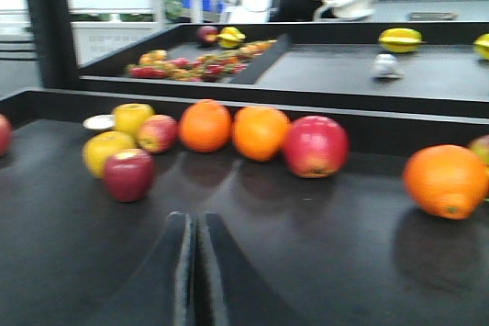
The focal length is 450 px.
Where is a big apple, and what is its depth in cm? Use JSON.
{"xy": [315, 145], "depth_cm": 67.5}
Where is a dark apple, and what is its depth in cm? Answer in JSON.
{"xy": [129, 174], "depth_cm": 65.8}
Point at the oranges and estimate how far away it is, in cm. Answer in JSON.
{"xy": [205, 125], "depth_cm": 79.6}
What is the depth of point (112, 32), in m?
1.793
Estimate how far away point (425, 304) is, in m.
0.462
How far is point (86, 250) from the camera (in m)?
0.586
